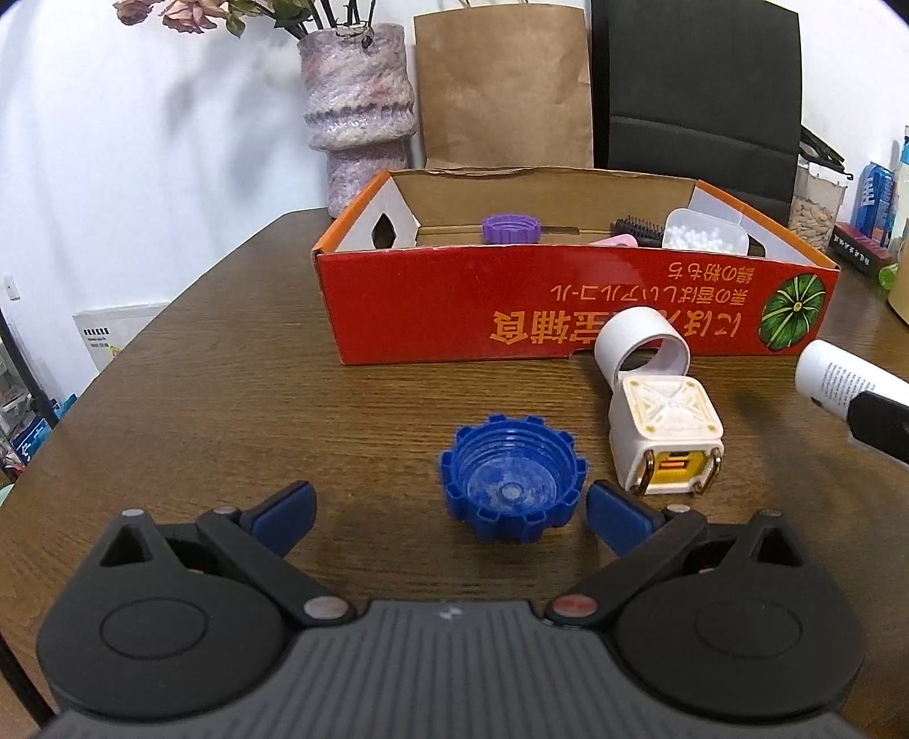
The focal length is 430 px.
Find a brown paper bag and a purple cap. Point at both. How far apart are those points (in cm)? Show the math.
Brown paper bag: at (503, 75), depth ≈ 39.4 cm
Purple cap: at (509, 227), depth ≈ 37.9 cm
Gap in the image plane ≈ 20.5 cm
Depth gap = 39.4 − 37.9 = 1.5 cm
Total distance = √(gap in the image plane² + depth gap²) = √(20.5² + 1.5²) = 20.6 cm
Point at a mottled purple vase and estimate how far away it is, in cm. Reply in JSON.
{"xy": [361, 119], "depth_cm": 39.3}
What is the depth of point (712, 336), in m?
0.223
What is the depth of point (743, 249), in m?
0.245
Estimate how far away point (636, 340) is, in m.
0.183
